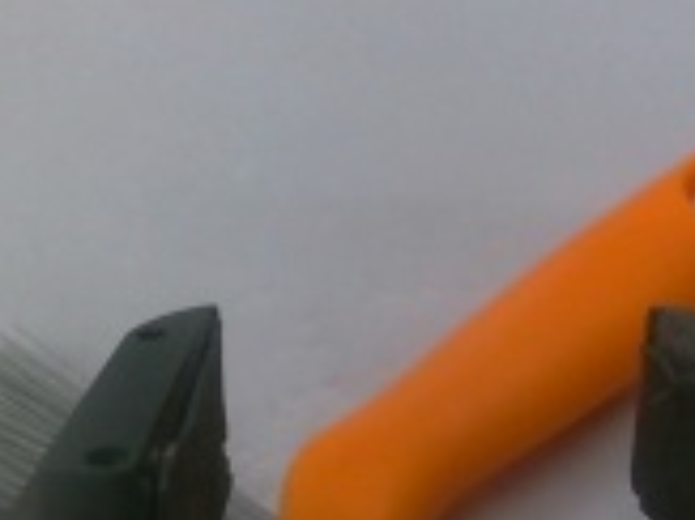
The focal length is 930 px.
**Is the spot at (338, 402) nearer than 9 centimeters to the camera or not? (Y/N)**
N

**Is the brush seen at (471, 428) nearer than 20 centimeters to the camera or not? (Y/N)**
Y

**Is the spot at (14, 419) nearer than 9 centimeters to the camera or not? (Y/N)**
N

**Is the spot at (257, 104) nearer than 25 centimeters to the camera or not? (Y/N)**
Y

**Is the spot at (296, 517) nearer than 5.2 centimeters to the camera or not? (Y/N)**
N

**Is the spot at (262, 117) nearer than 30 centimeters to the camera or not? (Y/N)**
Y

